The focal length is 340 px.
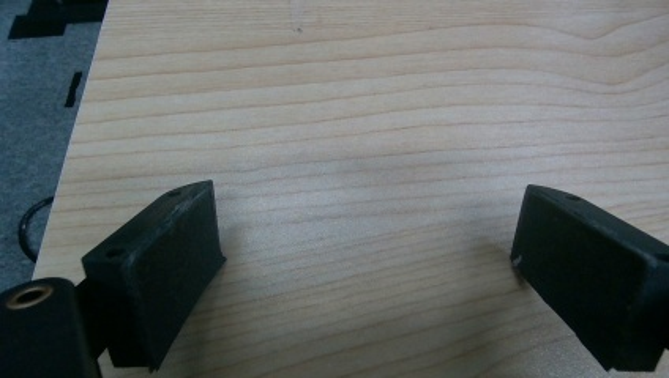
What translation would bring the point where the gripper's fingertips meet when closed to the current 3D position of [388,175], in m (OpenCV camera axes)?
(0.009, -0.012, 0.001)

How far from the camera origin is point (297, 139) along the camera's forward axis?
0.12 metres

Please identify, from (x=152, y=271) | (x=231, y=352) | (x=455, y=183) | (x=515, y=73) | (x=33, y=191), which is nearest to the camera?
(x=152, y=271)

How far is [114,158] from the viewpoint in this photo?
0.381ft

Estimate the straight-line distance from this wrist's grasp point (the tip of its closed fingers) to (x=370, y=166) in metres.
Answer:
0.02

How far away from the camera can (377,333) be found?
0.09m

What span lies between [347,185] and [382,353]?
51 millimetres

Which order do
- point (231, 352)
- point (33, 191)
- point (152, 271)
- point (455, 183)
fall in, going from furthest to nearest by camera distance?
point (33, 191)
point (455, 183)
point (231, 352)
point (152, 271)

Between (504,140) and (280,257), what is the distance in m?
0.09

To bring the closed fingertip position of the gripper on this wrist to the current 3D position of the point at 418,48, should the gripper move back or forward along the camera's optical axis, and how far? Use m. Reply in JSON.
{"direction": "forward", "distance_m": 0.026}

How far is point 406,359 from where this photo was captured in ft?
0.30

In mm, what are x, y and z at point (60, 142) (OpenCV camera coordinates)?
(-609, -104, 755)

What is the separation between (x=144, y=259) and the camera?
0.06 meters

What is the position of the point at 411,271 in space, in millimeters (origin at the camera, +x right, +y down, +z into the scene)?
(22, 24, 101)

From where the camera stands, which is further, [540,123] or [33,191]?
[33,191]

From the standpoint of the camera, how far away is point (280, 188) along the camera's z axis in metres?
0.11

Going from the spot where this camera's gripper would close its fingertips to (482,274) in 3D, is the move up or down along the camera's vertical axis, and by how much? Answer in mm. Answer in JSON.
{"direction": "down", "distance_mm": 18}

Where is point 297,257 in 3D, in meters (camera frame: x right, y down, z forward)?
(-0.011, 0.020, 0.102)

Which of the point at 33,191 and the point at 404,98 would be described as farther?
the point at 33,191

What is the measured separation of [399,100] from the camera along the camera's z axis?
0.420 feet

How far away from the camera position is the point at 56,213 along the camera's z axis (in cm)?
10.7

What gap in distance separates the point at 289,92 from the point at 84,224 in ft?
0.27

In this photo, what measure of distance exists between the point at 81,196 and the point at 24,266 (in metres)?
0.75

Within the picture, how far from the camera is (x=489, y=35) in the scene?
5.62 inches

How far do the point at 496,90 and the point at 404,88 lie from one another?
0.115 ft

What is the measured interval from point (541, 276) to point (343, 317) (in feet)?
0.17

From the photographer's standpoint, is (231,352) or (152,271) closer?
(152,271)
